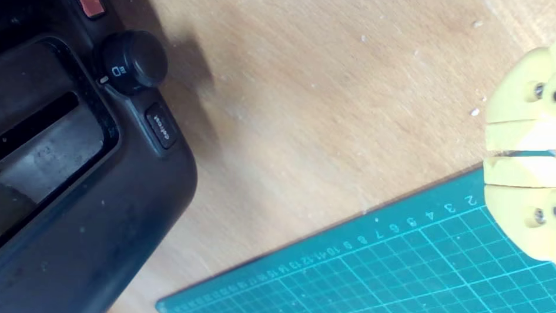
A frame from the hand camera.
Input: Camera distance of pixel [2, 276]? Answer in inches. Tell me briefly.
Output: 7.6 in or so.
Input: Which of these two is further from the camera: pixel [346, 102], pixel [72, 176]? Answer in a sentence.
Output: The more distant is pixel [346, 102].
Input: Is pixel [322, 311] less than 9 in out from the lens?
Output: No.
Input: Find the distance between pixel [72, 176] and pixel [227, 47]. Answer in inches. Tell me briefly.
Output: 5.6 in or so.
